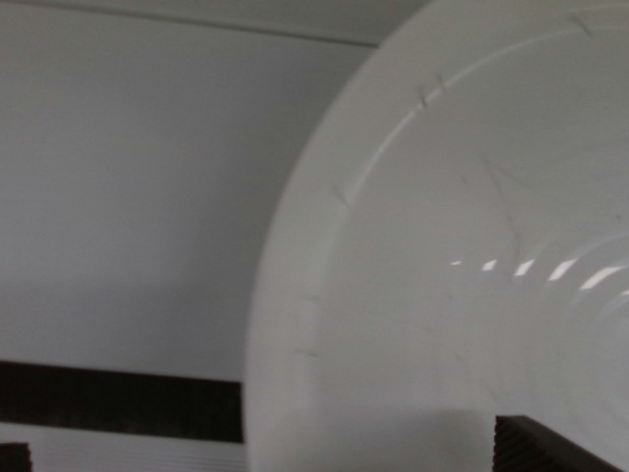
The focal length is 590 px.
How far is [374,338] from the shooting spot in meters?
0.138

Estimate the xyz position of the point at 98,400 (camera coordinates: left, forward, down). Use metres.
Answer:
(0.049, 0.134, 0.037)

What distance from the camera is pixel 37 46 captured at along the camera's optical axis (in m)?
0.134

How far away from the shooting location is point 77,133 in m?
0.134

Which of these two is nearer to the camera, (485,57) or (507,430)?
(507,430)

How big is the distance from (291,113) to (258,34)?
19 millimetres

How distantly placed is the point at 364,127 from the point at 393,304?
1.63 inches

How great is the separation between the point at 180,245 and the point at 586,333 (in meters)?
0.096

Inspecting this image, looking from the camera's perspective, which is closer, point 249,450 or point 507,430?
point 507,430

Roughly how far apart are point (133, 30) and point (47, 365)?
78 mm

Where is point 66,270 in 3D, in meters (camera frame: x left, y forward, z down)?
(0.056, 0.134, 0.008)

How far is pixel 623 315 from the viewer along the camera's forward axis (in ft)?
0.458

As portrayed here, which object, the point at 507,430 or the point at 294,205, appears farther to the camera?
the point at 294,205

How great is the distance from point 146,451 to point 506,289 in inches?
3.56

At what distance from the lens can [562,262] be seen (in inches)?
5.46

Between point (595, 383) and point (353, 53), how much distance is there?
95mm

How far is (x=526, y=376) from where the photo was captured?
0.140m

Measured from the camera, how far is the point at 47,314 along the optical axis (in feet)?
0.440

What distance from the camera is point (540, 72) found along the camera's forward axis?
0.138 metres

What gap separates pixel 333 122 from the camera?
13.5cm

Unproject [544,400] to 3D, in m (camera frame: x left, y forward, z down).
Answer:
(-0.054, 0.140, 0.038)
